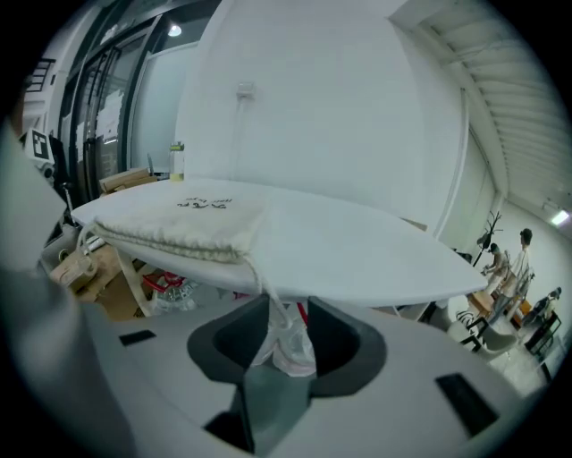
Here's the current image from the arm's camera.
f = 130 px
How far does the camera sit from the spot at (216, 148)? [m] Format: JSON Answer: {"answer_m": 0.613}
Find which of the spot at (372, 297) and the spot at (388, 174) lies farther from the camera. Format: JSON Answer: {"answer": "spot at (388, 174)"}
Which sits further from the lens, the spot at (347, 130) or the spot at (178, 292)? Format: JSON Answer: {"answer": "spot at (347, 130)"}
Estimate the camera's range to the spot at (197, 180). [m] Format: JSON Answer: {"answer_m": 0.553}
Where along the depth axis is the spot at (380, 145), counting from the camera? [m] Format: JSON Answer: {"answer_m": 0.660}
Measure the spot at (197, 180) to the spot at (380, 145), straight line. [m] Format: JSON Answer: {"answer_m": 1.048}
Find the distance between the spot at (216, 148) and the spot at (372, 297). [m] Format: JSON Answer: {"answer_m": 0.851}
